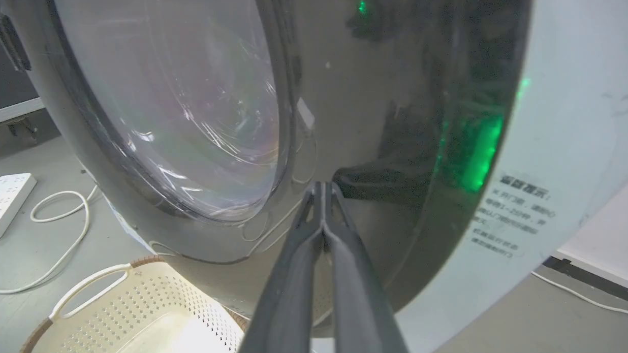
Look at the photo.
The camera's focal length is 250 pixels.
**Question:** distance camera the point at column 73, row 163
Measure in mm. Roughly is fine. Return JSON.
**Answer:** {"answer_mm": 815}

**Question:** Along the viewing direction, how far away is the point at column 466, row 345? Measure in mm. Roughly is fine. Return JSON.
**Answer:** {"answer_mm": 508}

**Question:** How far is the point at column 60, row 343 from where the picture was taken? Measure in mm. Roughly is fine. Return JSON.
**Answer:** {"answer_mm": 336}

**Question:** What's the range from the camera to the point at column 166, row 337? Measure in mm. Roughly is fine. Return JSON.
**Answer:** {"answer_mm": 458}

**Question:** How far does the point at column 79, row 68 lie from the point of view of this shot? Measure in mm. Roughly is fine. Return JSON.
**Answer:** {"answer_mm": 264}

